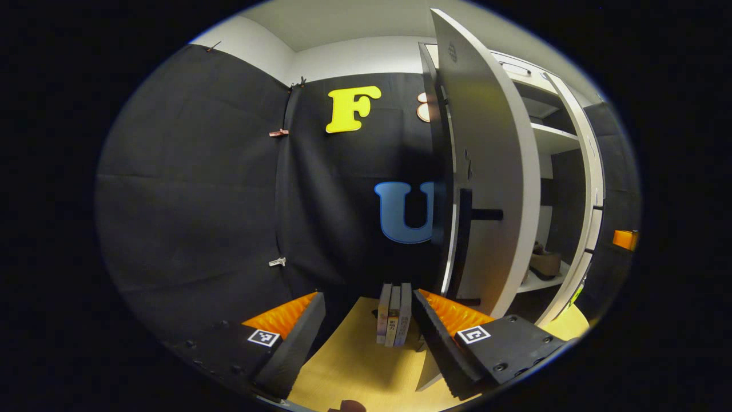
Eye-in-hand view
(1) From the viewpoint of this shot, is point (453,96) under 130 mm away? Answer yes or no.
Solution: no
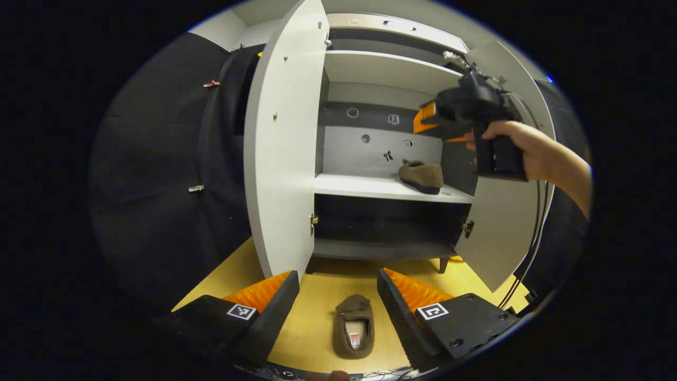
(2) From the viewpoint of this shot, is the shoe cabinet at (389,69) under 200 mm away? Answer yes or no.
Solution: no
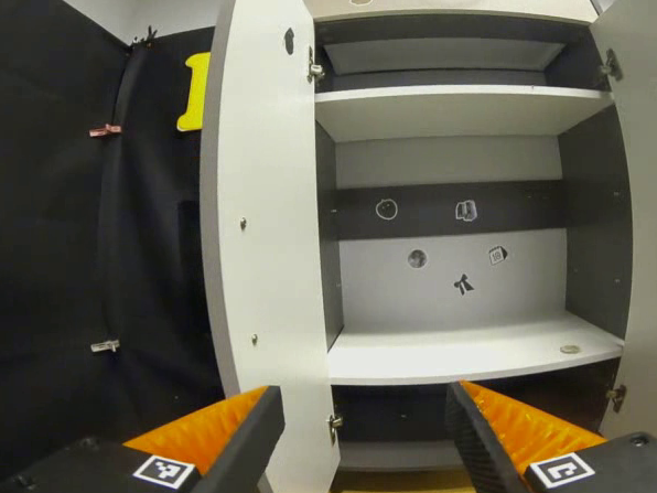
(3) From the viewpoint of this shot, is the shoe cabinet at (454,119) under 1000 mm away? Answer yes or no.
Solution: yes
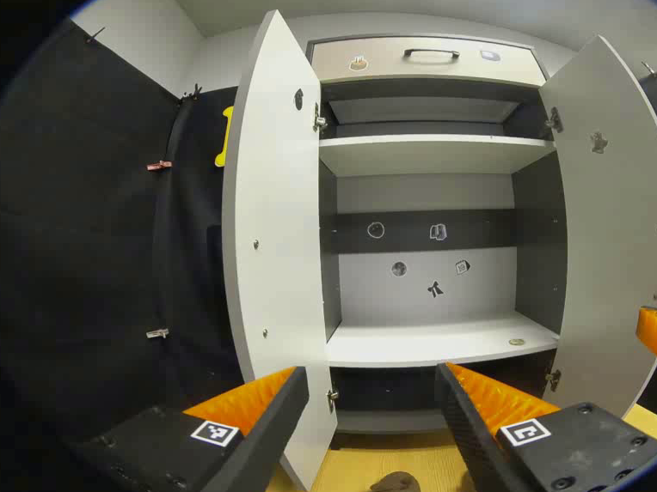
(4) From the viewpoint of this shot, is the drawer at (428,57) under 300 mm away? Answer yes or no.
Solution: no
